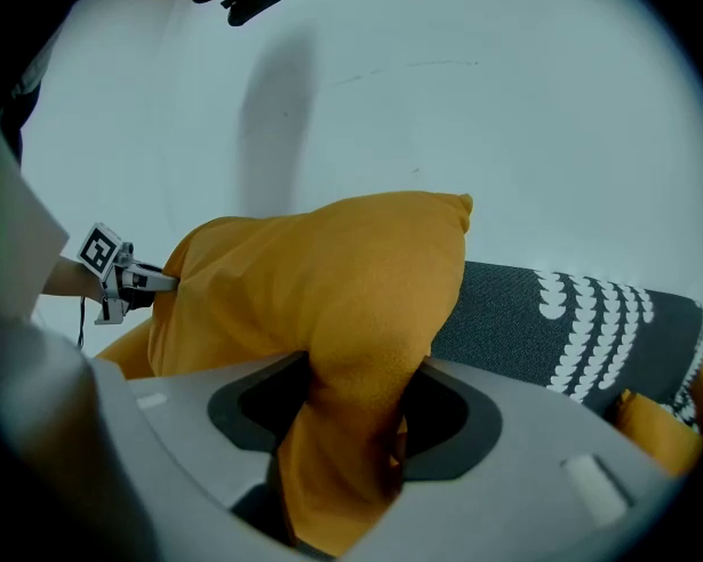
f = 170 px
**Seen from the camera, which is farther off, the point at (222, 195) or the point at (453, 137)?**
The point at (222, 195)

**What's the depth to the point at (430, 173) (m)?**
0.194 metres

**Identify whichever of the point at (412, 133) and the point at (216, 168) lies farther from the camera.**
The point at (216, 168)

**Could you work out the distance between the point at (412, 133) and the point at (430, 173) (m)?**
0.061 metres

**Give me the range from the camera to the point at (508, 296). Measure in m.**
0.174 metres

**From where this photo was taken, how far away is the point at (239, 207) (m)?**
0.390 metres

